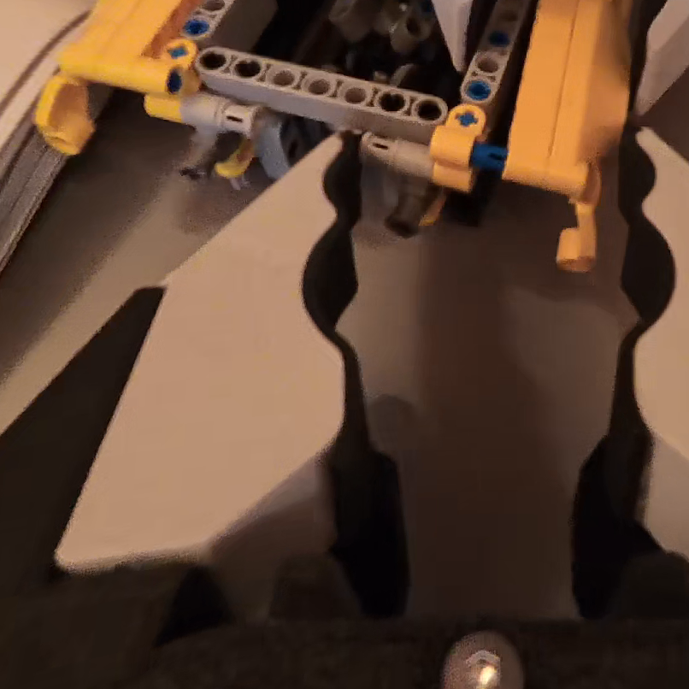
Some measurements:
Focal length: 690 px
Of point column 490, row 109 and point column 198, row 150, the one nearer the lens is point column 490, row 109.
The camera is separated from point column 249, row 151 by 168 mm.
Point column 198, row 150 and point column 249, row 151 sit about 14 mm from each other.
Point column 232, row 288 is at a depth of 96 mm.
